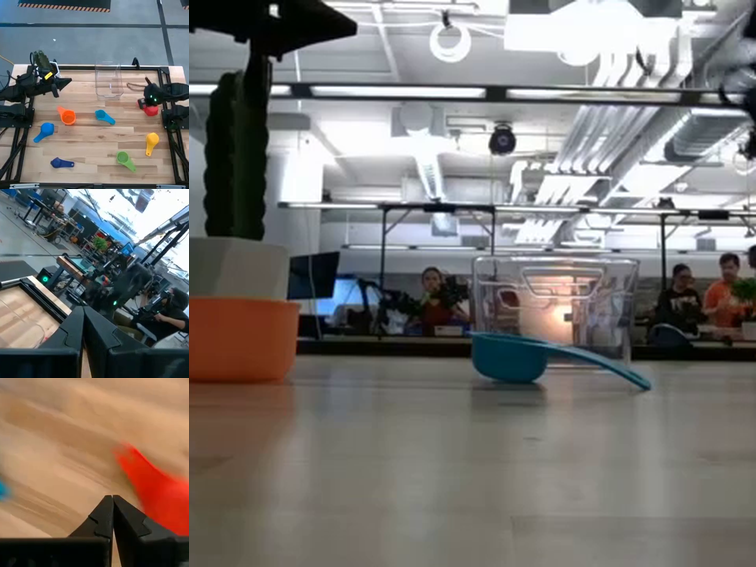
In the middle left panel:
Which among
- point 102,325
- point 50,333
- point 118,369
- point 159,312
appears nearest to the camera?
point 118,369

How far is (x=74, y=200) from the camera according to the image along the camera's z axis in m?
4.969

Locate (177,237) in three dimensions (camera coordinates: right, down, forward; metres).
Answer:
(0.702, -0.396, 1.585)

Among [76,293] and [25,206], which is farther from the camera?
[25,206]

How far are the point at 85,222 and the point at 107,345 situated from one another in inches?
207.17

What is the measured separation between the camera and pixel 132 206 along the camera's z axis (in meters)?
4.737

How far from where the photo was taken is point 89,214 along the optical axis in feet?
16.285

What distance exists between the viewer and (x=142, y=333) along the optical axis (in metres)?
1.826

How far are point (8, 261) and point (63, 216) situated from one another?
281.1 centimetres

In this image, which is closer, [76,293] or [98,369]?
[98,369]

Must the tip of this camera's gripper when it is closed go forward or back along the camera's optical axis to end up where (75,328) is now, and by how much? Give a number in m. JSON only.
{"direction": "back", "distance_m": 0.037}

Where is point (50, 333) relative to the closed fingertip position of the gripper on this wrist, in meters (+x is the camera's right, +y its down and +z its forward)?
(-0.157, 0.167, 0.507)

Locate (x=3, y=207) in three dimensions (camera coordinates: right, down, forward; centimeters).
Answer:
(-283.1, -238.9, 496.2)

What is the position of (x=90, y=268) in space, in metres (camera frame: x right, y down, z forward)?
(-0.061, -0.180, 2.072)

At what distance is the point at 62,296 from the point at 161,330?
5.079ft

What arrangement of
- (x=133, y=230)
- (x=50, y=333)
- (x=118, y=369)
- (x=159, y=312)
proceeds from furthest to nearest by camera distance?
(x=133, y=230)
(x=159, y=312)
(x=50, y=333)
(x=118, y=369)

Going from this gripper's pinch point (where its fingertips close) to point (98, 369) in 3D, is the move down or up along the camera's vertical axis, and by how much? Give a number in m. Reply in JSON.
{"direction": "down", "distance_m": 0.017}

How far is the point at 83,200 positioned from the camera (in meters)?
4.945

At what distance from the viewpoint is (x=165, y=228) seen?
3703 mm

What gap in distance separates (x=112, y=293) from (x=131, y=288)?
59mm

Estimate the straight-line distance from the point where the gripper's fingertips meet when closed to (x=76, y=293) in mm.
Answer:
2668

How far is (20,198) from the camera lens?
500.7 cm

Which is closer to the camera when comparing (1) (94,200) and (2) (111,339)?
(2) (111,339)

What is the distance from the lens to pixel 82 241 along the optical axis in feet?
16.576

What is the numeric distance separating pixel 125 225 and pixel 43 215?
8.295 ft

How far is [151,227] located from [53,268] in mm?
3342

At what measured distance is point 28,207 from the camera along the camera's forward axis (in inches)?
201.70
